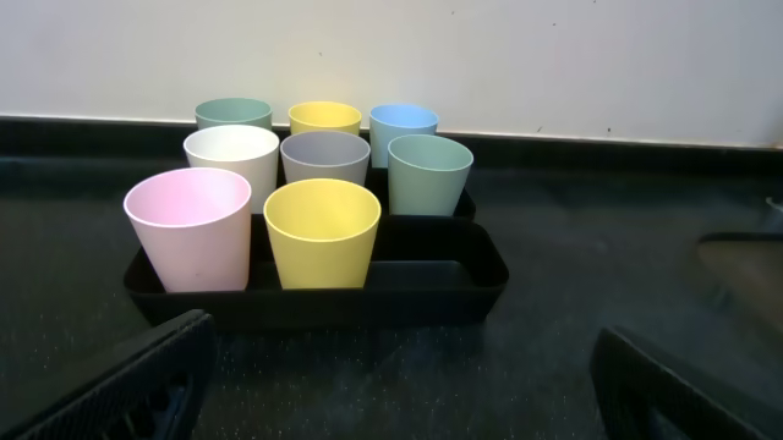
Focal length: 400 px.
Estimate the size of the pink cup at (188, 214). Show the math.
Physical size ≈ 8.9 cm
Endpoints: (187, 168), (191, 291)
Size in the image = √((191 - 187)² + (291 - 168)²) = 123 px
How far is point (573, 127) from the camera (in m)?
0.532
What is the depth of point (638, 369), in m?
0.079
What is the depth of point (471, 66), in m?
0.473
